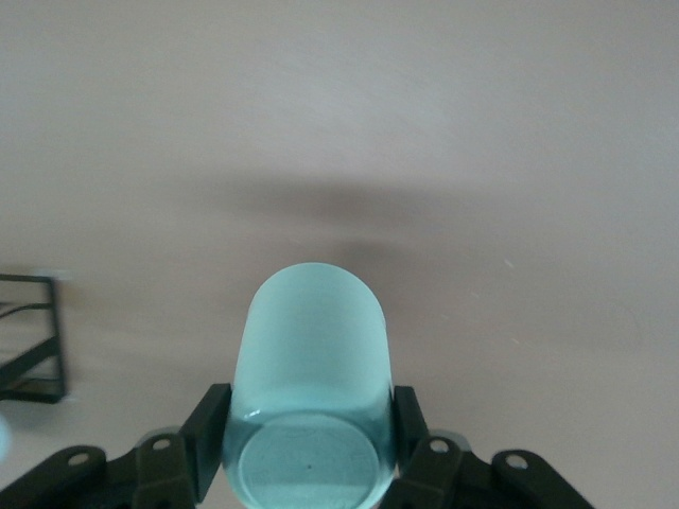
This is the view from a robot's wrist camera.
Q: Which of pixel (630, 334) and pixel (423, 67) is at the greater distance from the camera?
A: pixel (630, 334)
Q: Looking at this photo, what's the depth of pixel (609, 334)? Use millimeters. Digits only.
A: 398
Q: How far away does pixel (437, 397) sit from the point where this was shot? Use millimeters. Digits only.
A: 417
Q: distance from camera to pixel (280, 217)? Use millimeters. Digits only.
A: 372
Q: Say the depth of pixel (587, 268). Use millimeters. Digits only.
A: 381
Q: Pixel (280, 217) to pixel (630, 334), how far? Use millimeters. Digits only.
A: 356
